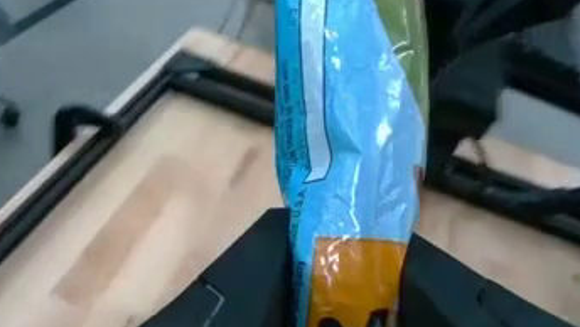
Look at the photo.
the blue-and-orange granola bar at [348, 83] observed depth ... 91 millimeters
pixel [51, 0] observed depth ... 2356 millimeters
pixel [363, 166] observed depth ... 88 millimeters
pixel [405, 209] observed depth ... 87 millimeters
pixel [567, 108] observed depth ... 932 millimeters
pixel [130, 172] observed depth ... 608 millimeters
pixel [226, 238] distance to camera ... 576 millimeters
